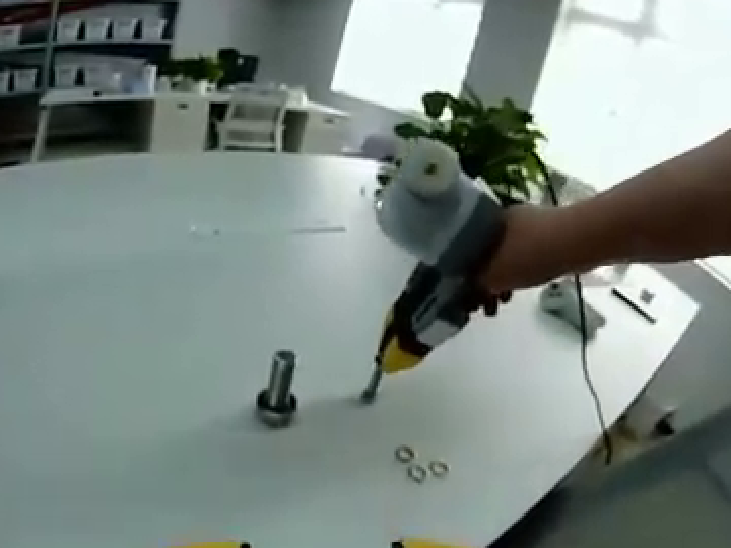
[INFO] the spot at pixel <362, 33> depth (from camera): 431 cm
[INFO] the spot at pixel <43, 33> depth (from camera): 359 cm
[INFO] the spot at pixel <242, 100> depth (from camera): 309 cm
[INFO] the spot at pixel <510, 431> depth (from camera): 43 cm
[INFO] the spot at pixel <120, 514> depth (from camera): 23 cm
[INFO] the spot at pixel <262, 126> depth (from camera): 328 cm
